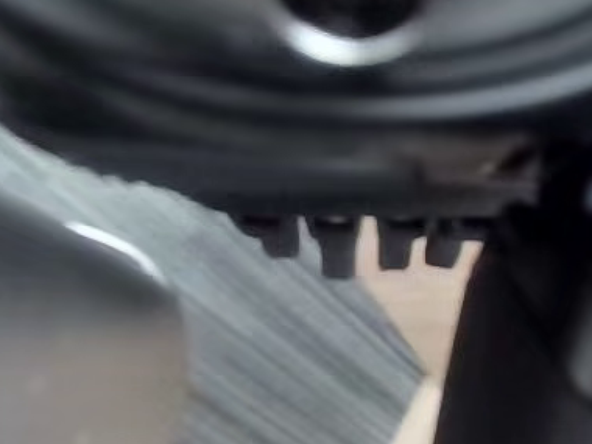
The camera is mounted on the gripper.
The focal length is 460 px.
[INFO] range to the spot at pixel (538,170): 0.060 m
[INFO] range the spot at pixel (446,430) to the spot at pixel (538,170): 0.039 m
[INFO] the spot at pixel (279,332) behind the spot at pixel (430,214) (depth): 0.590 m
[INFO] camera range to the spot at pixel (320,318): 0.696 m
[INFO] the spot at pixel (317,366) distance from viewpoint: 0.683 m
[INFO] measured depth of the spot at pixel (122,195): 0.610 m
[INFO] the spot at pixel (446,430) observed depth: 0.060 m
